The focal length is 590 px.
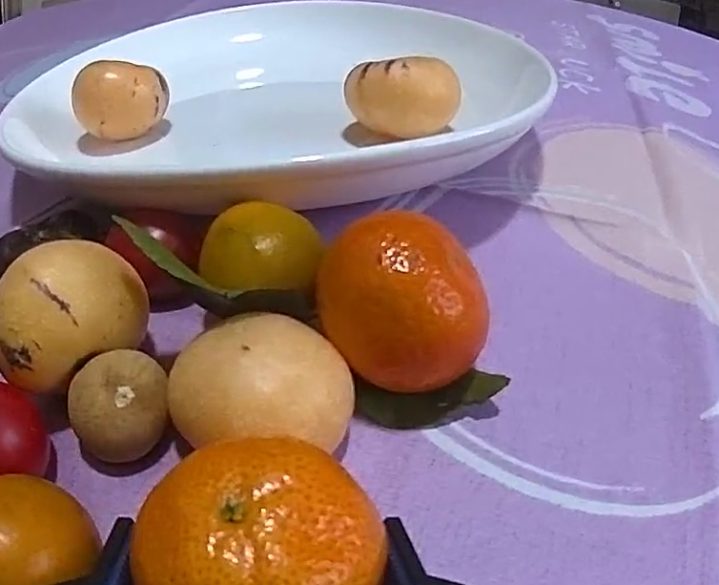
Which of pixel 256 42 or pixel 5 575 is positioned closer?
pixel 5 575

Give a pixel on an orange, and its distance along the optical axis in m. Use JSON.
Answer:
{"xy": [258, 558], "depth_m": 0.083}

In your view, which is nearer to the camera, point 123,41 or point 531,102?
point 531,102

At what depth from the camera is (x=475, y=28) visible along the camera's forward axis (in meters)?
0.306

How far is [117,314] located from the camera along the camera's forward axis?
0.465ft

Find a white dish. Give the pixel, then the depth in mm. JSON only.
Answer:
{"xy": [266, 181], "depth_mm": 164}

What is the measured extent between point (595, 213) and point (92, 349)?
0.646 feet

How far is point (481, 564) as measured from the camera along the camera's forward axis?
12.2 cm

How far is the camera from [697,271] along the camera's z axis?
205 millimetres

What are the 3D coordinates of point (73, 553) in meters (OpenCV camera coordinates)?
(-0.052, 0.048, 0.091)

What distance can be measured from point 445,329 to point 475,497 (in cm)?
4.1

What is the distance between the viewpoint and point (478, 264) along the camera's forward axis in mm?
201

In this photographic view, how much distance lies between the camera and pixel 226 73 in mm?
328

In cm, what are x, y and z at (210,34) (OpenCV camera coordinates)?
(-8.8, -16.9, 34.3)

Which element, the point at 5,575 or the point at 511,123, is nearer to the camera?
the point at 5,575

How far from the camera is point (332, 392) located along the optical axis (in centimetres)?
13.0

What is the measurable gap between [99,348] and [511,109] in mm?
193

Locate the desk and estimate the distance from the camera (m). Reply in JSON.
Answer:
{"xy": [600, 429], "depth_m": 0.150}

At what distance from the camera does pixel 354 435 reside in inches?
5.84

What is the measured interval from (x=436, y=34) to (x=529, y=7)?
0.266m
